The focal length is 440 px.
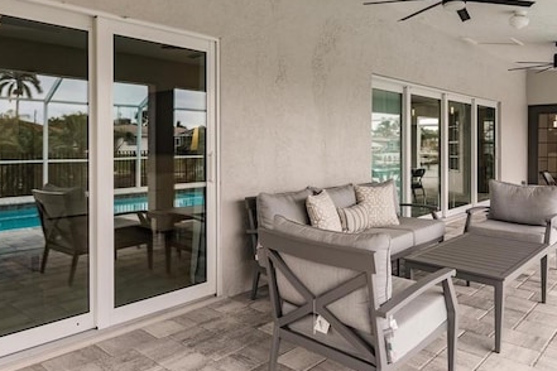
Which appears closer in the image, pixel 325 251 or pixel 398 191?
pixel 325 251

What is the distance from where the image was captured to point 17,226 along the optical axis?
2.86 metres

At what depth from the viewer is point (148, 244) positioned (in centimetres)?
345

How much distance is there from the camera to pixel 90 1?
113 inches

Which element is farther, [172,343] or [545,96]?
[545,96]

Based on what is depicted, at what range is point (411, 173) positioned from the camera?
20.8ft

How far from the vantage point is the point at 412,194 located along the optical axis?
21.0 feet

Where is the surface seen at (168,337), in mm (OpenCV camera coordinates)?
(-726, 1009, 3084)

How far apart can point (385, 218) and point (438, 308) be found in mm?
2070

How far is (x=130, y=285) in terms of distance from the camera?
335 centimetres

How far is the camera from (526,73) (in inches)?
375

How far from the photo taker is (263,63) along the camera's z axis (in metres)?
3.96

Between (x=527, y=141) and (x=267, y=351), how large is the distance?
9.34 meters

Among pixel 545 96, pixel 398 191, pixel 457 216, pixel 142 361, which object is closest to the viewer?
pixel 142 361

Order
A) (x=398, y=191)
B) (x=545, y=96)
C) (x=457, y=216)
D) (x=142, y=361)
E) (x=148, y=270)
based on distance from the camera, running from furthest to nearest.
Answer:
(x=545, y=96)
(x=457, y=216)
(x=398, y=191)
(x=148, y=270)
(x=142, y=361)

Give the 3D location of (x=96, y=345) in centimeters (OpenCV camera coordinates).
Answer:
(-116, 101, 299)

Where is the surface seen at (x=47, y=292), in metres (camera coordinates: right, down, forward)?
(-1.48, 0.68, 2.99)

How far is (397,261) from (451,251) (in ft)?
2.17

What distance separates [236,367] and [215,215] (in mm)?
1379

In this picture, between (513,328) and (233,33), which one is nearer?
(513,328)

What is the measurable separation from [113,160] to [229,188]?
101 centimetres

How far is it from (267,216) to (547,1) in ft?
13.5

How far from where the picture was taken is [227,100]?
12.2ft
